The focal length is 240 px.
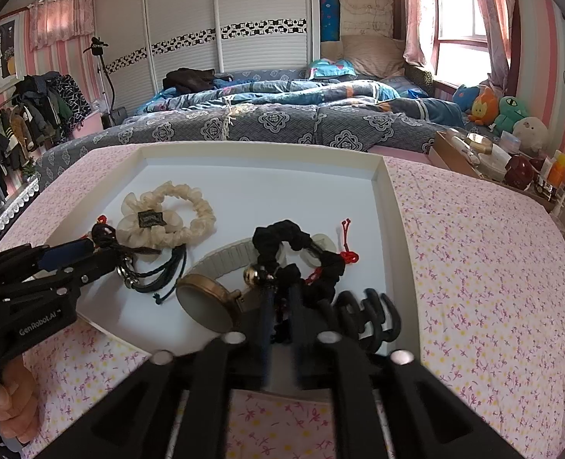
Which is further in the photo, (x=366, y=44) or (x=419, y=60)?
(x=366, y=44)

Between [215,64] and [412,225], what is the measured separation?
2.772 meters

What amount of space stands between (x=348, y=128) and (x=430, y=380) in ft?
1.953

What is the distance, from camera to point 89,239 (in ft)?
0.519

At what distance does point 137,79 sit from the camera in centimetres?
220.1

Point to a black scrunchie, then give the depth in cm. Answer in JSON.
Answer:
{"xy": [298, 247], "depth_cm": 16.2}

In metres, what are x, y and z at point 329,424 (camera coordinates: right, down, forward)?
(0.027, 0.109, 0.098)

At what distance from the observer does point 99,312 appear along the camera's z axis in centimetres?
14.4

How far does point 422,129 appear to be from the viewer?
519 millimetres

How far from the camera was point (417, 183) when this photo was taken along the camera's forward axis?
0.872 ft

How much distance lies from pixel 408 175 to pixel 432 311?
0.196 meters

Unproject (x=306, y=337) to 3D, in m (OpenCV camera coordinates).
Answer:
(0.009, 0.039, 0.078)

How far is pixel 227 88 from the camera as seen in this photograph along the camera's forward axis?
1317 millimetres

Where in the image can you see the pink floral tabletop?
[490,266]

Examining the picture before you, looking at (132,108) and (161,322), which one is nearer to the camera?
(161,322)

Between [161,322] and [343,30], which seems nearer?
[161,322]

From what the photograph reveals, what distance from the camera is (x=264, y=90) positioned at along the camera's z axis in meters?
1.231

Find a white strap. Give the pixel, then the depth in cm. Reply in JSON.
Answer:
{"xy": [228, 258], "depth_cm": 16.8}

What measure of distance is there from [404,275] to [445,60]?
7.465 feet

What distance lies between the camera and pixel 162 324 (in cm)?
14.3
